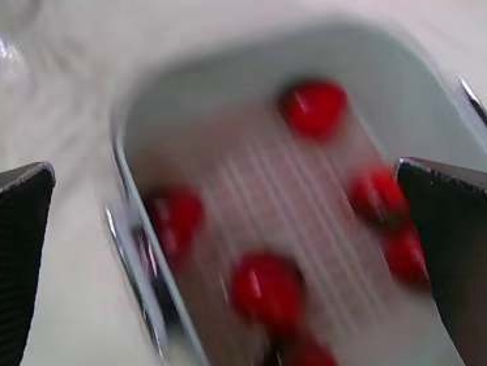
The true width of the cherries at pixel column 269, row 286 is 32mm.
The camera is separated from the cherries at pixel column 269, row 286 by 203mm.
